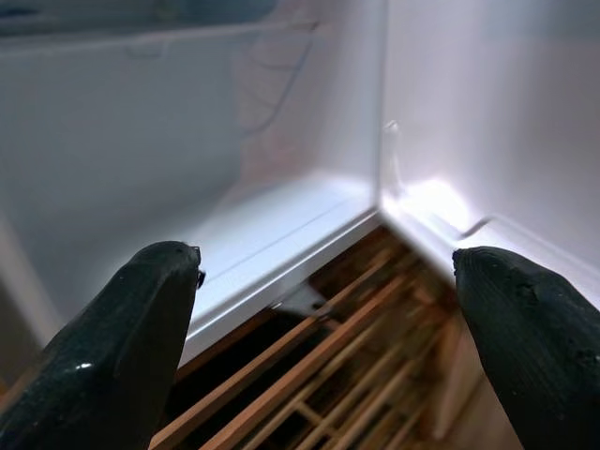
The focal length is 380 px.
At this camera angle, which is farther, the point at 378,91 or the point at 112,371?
the point at 378,91

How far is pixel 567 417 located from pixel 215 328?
0.292m

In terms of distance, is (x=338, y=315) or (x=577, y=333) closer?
(x=577, y=333)

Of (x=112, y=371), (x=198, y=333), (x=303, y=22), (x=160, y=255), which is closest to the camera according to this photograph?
(x=112, y=371)

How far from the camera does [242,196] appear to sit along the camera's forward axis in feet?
1.579

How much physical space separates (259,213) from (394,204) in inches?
6.15

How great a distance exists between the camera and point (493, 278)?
8.0 centimetres

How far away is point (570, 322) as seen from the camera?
2.47 inches

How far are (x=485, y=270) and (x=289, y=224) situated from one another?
0.346 m

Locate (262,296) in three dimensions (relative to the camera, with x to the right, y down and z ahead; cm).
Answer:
(-3.7, 7.2, 35.7)

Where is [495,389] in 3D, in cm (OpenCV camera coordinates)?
(4.3, 3.7, 8.4)

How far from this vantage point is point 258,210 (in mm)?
457

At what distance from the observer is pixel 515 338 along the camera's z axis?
0.243 feet

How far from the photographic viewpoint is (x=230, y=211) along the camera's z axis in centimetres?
45.9

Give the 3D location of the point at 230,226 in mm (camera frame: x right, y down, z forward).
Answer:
(-81, 7, 433)

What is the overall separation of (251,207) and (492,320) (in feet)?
1.307

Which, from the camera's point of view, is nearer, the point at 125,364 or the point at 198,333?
the point at 125,364

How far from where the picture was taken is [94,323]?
0.207 feet

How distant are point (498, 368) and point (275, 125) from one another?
0.430 meters

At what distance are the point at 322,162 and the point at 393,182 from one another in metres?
0.096

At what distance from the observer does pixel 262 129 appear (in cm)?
47.8

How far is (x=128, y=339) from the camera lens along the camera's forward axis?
62 millimetres

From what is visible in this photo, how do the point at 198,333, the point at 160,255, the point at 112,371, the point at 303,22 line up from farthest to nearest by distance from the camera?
the point at 303,22 > the point at 198,333 > the point at 160,255 > the point at 112,371
